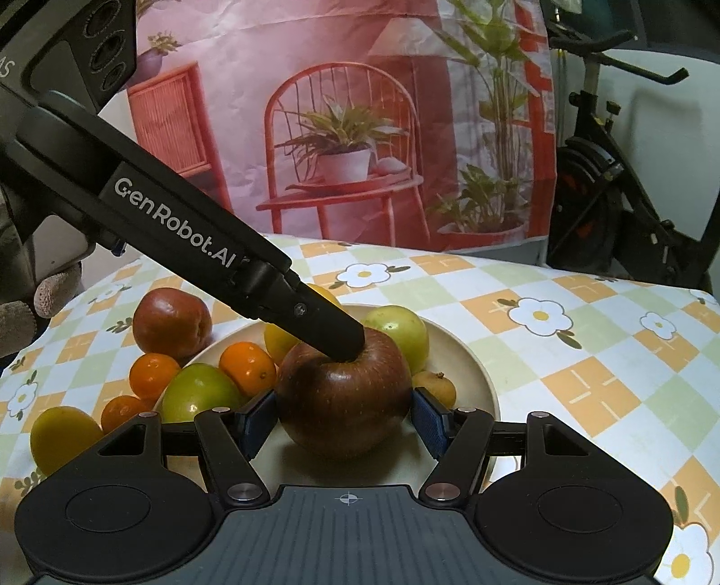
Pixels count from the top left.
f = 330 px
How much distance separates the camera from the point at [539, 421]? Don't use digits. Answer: eight centimetres
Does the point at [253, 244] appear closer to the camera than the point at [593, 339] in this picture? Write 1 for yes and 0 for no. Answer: 1
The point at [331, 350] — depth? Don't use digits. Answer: twelve centimetres
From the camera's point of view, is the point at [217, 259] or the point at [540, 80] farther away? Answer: the point at [540, 80]
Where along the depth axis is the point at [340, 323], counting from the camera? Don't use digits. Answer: twelve centimetres
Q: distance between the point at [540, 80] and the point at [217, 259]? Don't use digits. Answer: one hundred eighteen centimetres
